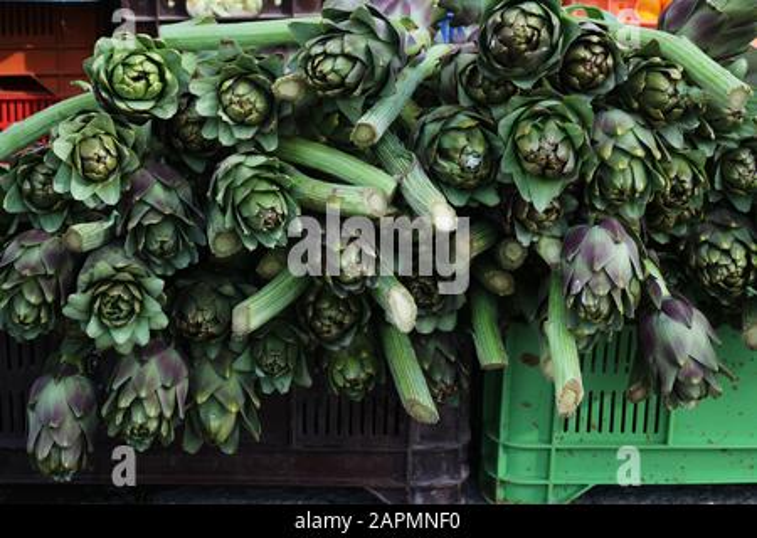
How long would the artichoke seen at (601,278) be if I held it up to a ruler?
Options: 0.4 feet | 0.6 feet | 0.9 feet | 1.5 feet
0.4 feet
Quick check: width of the artichoke seen at (601,278)?
Options: 0.4 feet | 0.2 feet
0.2 feet
How much distance separates the camera from the artichoke seen at (601,278)?
Options: 15.7 feet | 7.8 feet | 31.6 feet | 3.9 feet
3.9 feet
